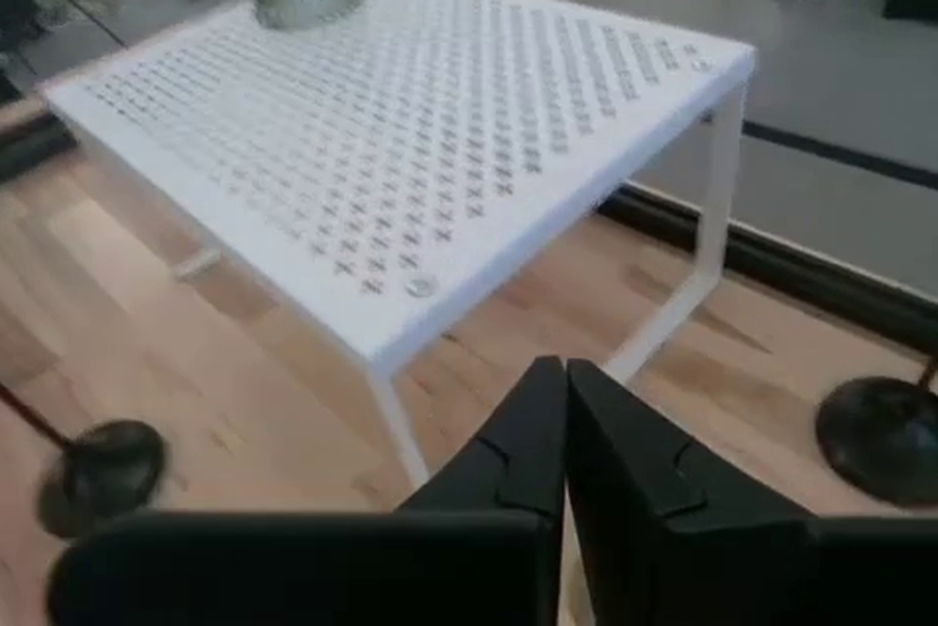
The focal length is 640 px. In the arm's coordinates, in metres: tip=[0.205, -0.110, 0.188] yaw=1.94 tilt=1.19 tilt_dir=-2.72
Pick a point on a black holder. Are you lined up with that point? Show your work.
Black holder: at (103, 477)
Spot straight below the gripper: below the image
Gap right in the image ≈ -0.252 m
Gap up in the image ≈ 0.106 m
Image right, in the arm's axes = (cos(yaw), sin(yaw)) = (cos(1.94), sin(1.94)) = (-0.361, 0.933)
Image up, in the arm's axes = (-sin(yaw), cos(yaw)) = (-0.933, -0.361)
Move = gap right * image right + gap up * image up = -0.252 * (-0.361, 0.933) + 0.106 * (-0.933, -0.361) = (-0.008, -0.273) m
Goal = tip + move = (0.205, -0.110) + (-0.008, -0.273) = (0.197, -0.383) m
Length of the move = sqrt((-0.008)^2 + (-0.273)^2) = 0.273 m
Lined up (within 0.02 m)? 0.273 >= 0.02, so no
